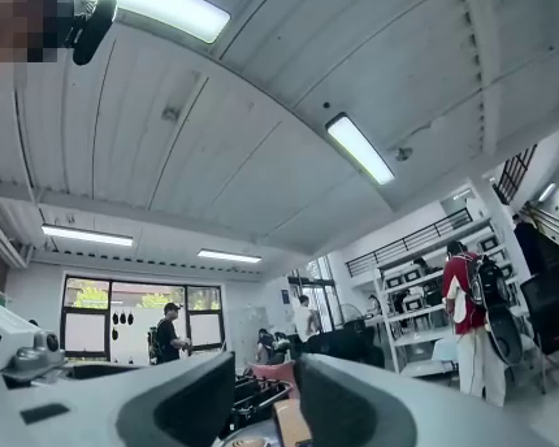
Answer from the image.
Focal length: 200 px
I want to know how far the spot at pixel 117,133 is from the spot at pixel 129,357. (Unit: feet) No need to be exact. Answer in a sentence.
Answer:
That's roughly 13 feet.
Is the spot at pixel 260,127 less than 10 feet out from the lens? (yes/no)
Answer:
yes
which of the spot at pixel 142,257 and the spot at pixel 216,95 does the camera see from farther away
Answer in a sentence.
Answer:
It would be the spot at pixel 142,257.
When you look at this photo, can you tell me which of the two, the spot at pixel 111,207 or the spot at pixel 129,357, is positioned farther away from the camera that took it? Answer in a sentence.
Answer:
The farther one is the spot at pixel 129,357.
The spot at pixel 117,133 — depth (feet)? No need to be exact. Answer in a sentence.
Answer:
The depth is 5 feet.
